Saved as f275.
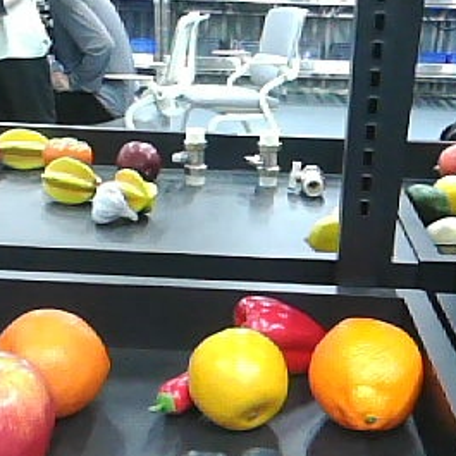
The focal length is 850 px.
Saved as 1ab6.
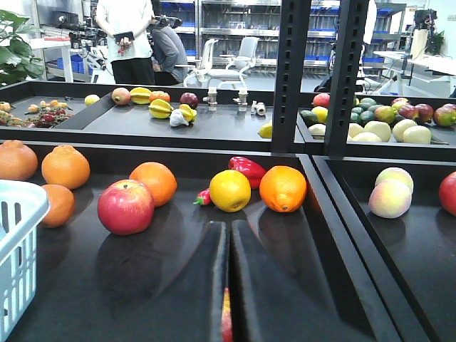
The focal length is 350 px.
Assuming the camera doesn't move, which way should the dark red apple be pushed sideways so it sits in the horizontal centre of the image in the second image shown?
left
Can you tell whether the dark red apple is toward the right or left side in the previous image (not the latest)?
left
